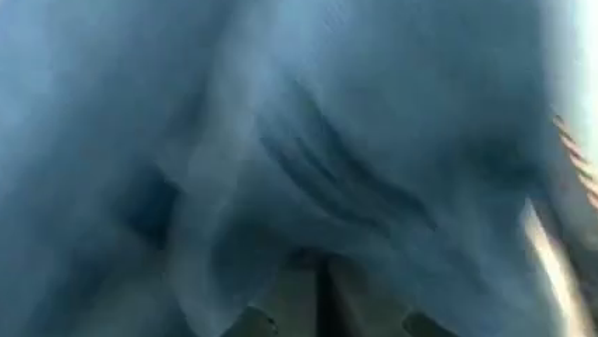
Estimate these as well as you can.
need distance the surface at column 237, row 330 to the surface at column 350, row 309
Give it in millimeters.

approximately 21mm

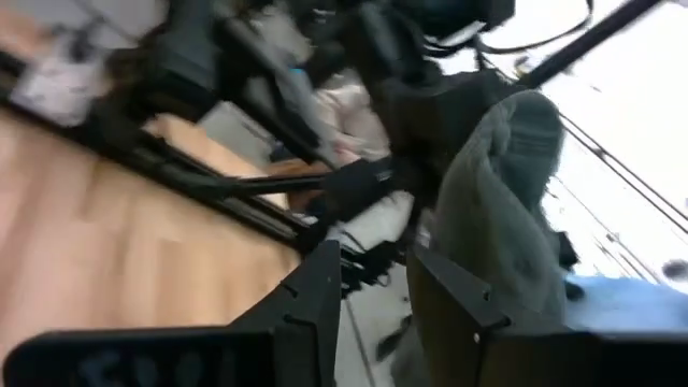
need distance the surface at column 430, row 40 to the surface at column 82, row 55
Give it in millimeters.

approximately 437mm

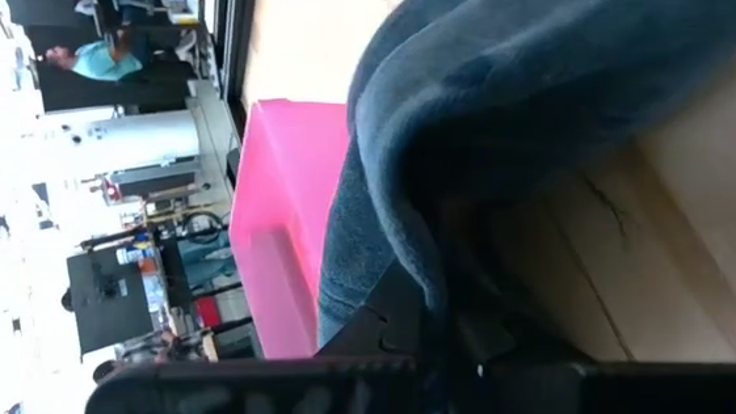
need distance the surface at column 727, row 347 to the surface at column 530, row 400
Give it in millimeters.

approximately 115mm

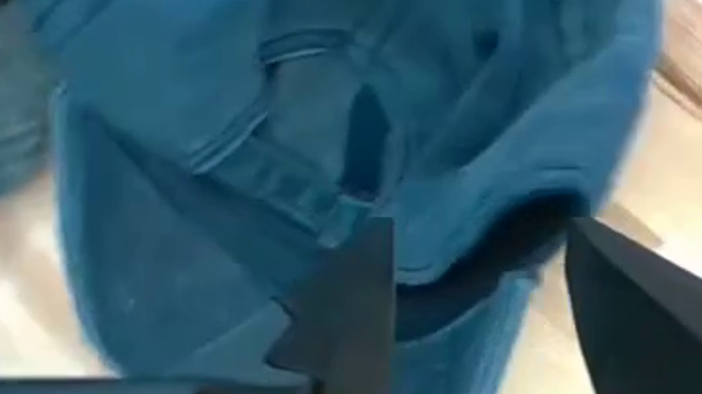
need distance the surface at column 574, row 233 to the surface at column 489, row 214
Give it in millimeters.

approximately 39mm

